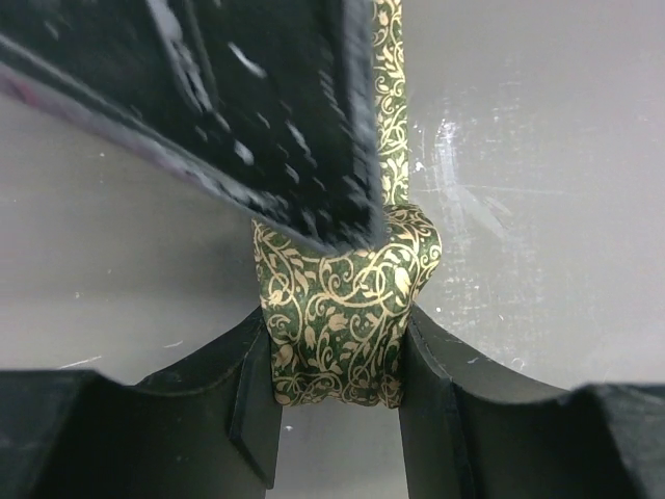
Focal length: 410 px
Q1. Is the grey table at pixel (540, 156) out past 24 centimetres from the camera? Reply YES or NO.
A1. NO.

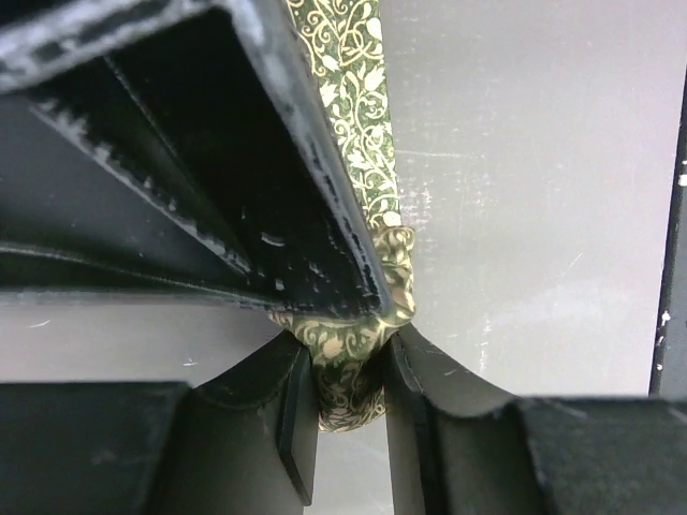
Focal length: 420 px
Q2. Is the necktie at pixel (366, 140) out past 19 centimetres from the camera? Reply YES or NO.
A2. NO.

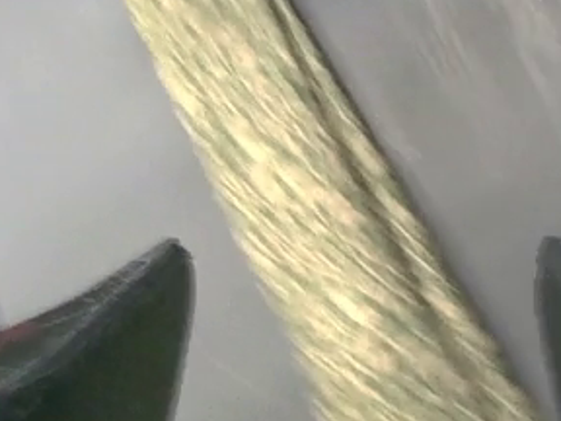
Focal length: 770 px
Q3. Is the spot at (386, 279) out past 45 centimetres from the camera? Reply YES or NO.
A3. NO.

